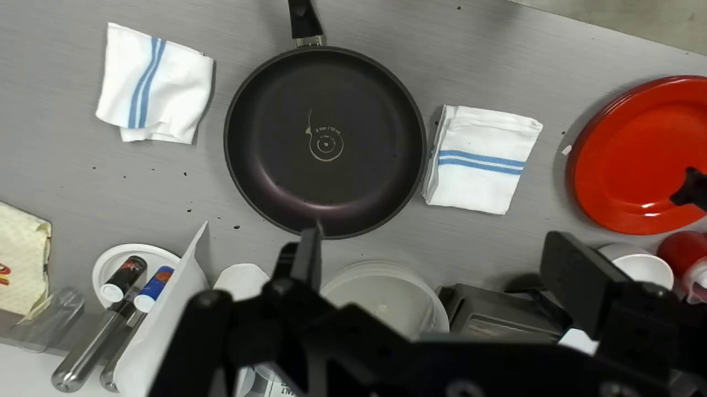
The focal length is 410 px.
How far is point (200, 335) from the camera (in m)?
0.094
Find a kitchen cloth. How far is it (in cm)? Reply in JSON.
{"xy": [156, 91], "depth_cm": 59.9}
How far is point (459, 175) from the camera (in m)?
0.646
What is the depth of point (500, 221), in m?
0.704
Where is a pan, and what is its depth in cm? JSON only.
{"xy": [325, 141], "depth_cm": 64.8}
